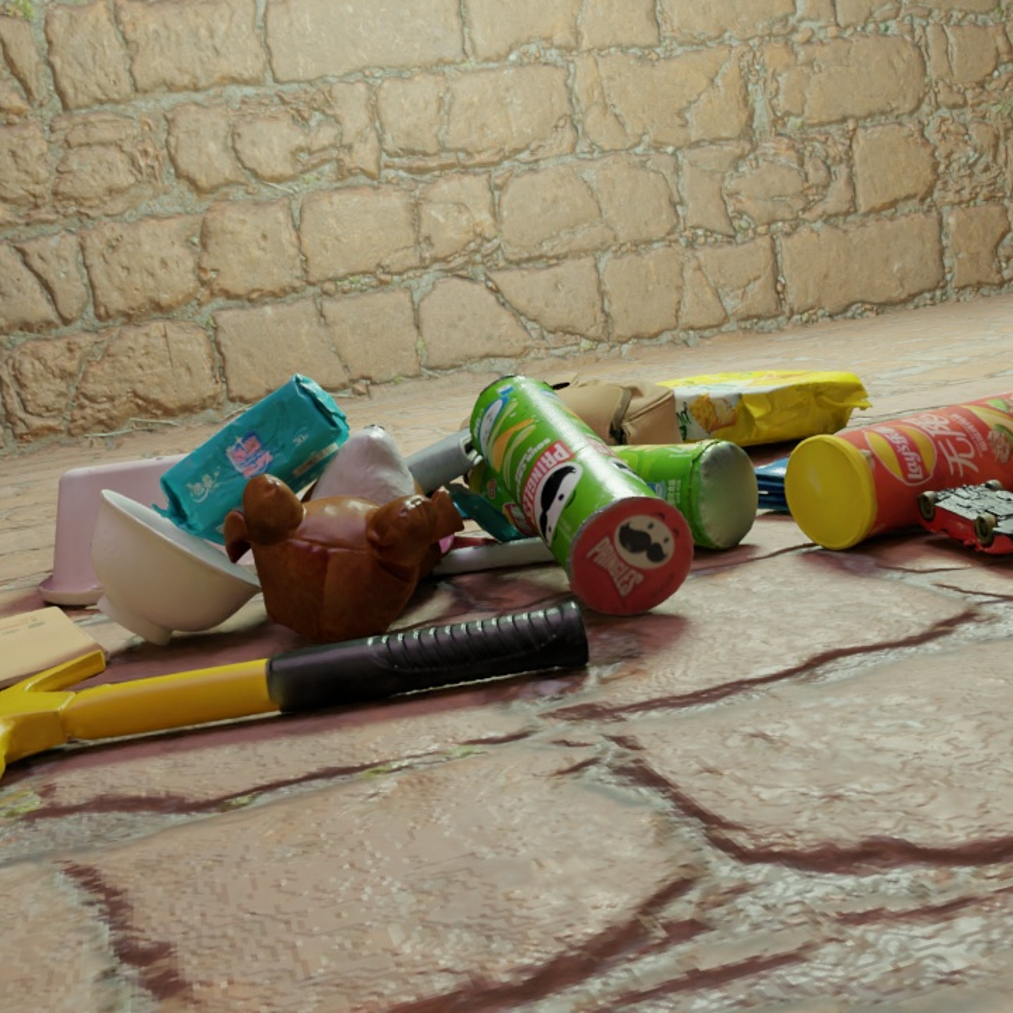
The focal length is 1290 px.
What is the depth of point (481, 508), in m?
0.858
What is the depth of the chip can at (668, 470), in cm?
90.5
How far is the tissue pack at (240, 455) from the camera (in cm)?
84.3
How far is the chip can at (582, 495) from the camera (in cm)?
79.5
